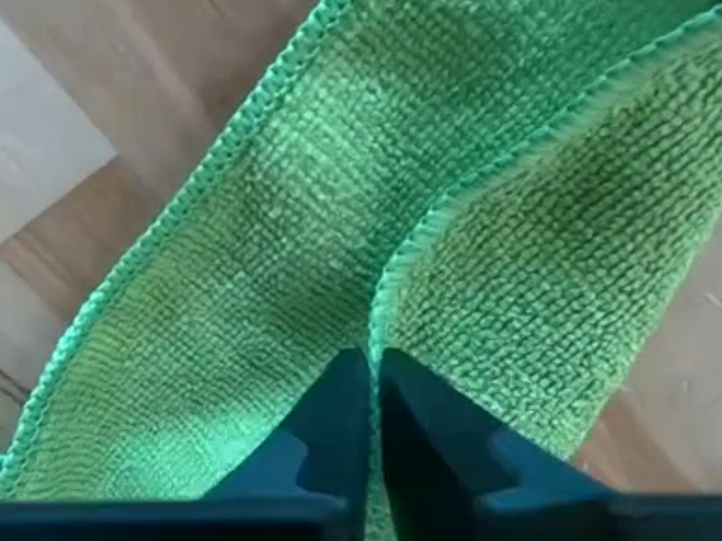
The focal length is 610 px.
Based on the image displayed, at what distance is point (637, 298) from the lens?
11.5cm

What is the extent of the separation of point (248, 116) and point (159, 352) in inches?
1.93

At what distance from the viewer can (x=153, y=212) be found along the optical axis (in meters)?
0.103

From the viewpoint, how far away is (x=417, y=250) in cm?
10.7

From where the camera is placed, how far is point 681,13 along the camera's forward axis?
9.6 cm

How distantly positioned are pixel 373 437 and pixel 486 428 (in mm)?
26

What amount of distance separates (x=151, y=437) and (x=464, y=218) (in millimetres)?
76

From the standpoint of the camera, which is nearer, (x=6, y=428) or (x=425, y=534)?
(x=425, y=534)

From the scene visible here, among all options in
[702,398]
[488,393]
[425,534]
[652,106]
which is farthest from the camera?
[702,398]

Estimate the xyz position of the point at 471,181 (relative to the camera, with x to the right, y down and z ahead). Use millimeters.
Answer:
(18, -15, 103)

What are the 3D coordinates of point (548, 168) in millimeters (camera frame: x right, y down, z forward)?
(31, -17, 104)

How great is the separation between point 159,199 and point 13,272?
31 mm

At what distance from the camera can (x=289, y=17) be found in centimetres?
9.1

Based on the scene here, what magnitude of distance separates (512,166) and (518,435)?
4.7 cm

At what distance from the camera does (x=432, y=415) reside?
0.256 ft

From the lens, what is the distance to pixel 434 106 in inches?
3.89

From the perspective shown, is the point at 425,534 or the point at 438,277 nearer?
the point at 425,534

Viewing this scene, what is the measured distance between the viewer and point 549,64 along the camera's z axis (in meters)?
0.097

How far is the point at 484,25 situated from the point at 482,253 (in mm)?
39

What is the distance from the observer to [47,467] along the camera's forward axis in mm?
119

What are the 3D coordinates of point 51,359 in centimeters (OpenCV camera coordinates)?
(-5.9, 1.7, 11.0)

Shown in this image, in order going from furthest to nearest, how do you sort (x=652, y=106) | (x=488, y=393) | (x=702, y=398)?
(x=702, y=398) > (x=488, y=393) > (x=652, y=106)

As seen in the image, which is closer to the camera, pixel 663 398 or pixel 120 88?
pixel 120 88
